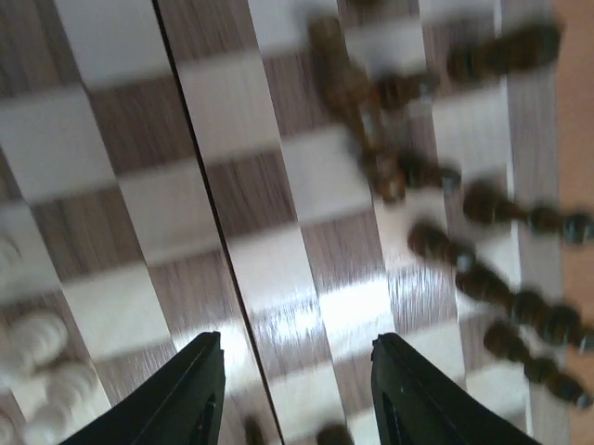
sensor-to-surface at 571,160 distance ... 183 mm
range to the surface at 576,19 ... 167 mm
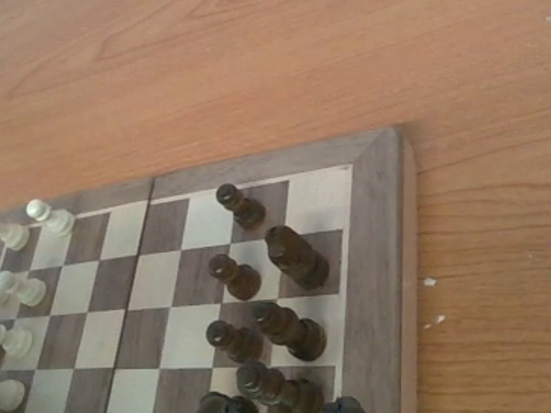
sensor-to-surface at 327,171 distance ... 283 mm
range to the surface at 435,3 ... 332 mm
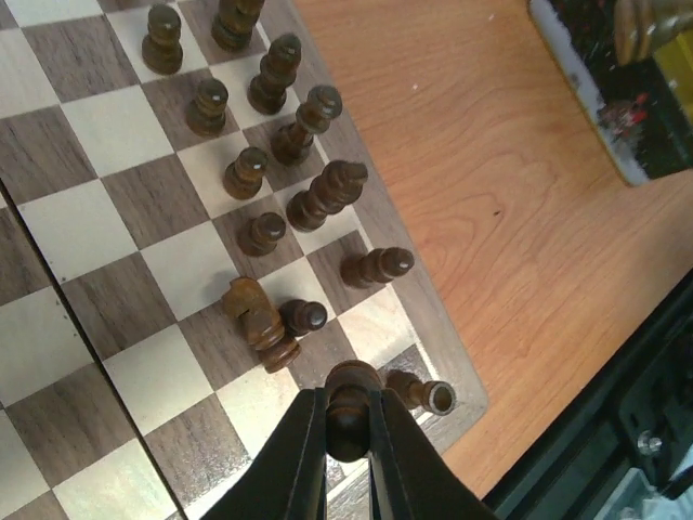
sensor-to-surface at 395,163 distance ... 245 mm
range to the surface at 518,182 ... 285 mm
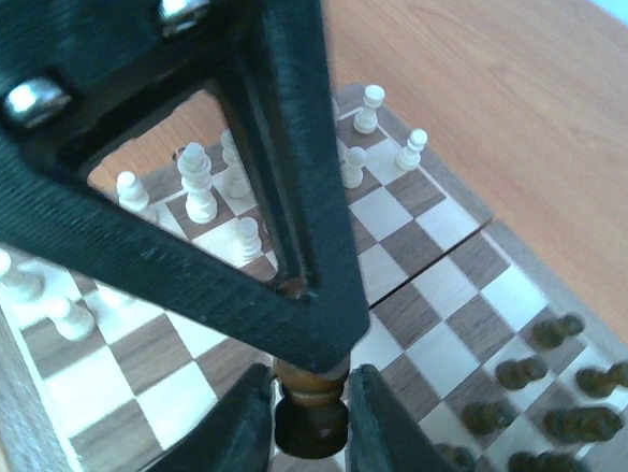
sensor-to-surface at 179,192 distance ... 250 mm
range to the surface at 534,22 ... 439 mm
